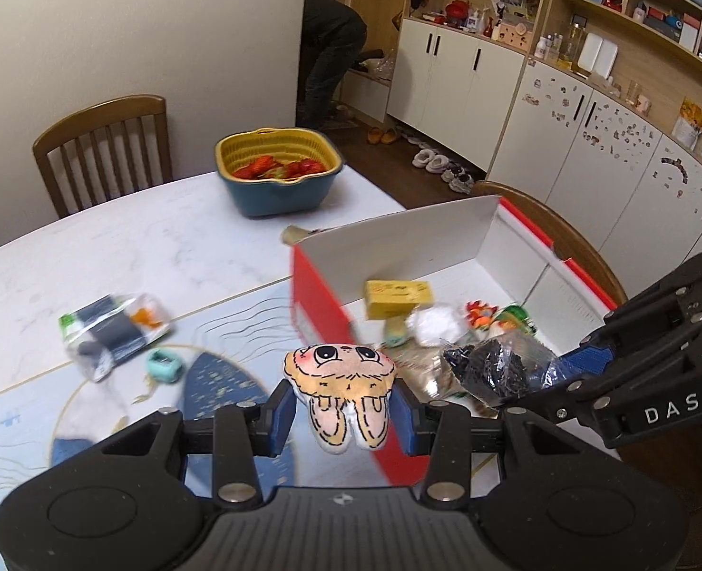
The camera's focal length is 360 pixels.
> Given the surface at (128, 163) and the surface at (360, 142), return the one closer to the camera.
The surface at (128, 163)
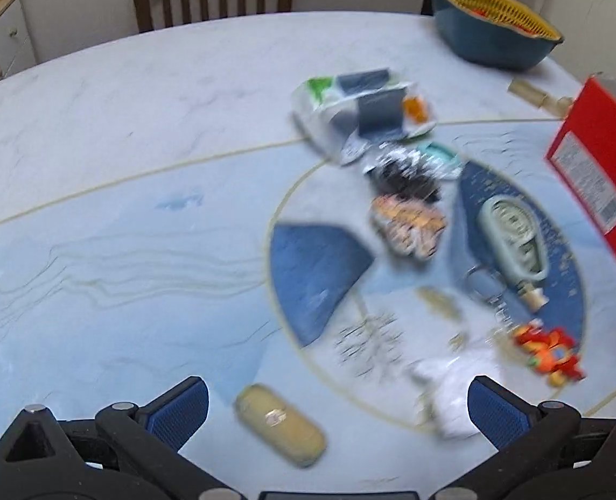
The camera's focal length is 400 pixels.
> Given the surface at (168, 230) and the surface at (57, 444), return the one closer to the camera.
The surface at (57, 444)
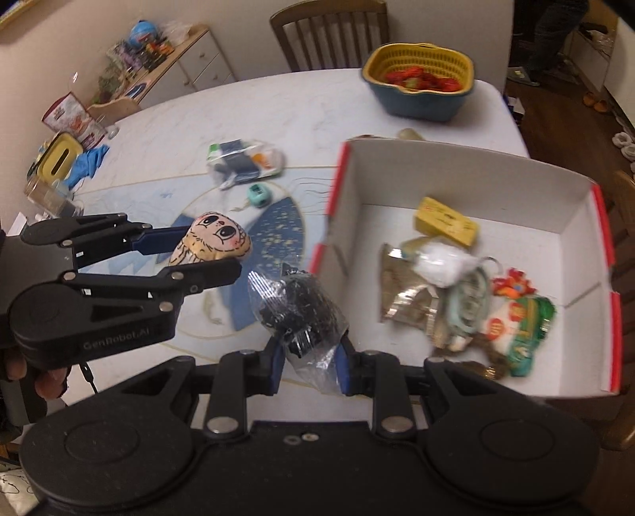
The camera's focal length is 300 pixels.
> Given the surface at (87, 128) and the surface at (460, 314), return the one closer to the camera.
The surface at (460, 314)
